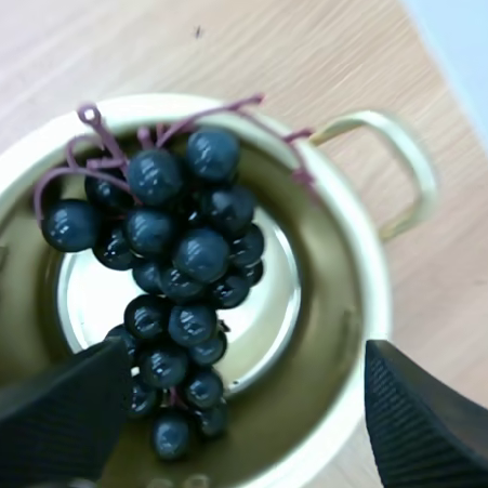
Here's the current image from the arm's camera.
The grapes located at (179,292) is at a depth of 16.0 cm.
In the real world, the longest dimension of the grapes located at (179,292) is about 1.6 cm.
